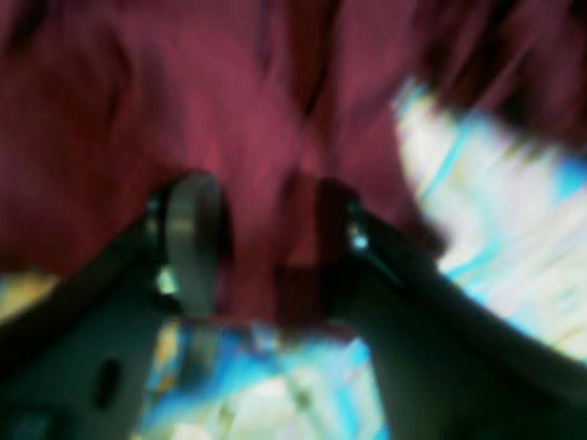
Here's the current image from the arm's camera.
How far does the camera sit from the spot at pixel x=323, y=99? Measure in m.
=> 0.132 metres
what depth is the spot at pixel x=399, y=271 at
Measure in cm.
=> 7.5 centimetres
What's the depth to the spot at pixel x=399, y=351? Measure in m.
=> 0.076 metres
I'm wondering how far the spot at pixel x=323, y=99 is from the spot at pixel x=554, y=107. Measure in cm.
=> 8.5 centimetres
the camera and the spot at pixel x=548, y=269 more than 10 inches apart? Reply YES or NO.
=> NO
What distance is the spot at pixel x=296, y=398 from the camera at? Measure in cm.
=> 14.1 centimetres
